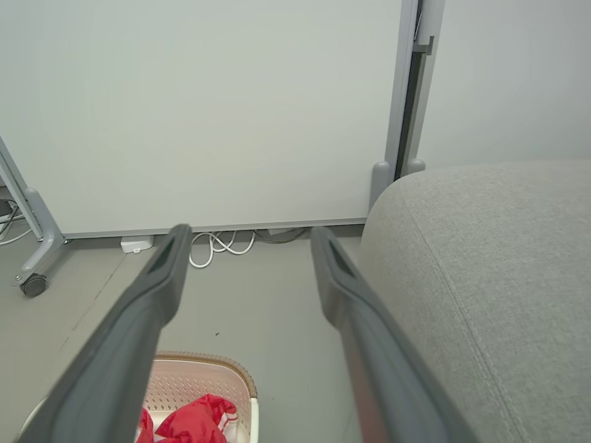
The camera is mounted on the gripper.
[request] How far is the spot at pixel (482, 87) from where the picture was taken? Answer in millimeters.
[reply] ~663 millimeters.
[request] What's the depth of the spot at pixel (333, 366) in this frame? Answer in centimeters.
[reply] ~58.2 centimeters.
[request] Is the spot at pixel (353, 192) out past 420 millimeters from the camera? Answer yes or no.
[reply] Yes.
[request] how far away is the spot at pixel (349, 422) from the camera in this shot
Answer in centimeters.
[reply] ~49.8 centimeters.
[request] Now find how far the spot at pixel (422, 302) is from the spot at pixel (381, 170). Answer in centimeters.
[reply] ~49.8 centimeters.
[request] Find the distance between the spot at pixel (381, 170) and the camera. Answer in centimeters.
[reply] ~76.0 centimeters.
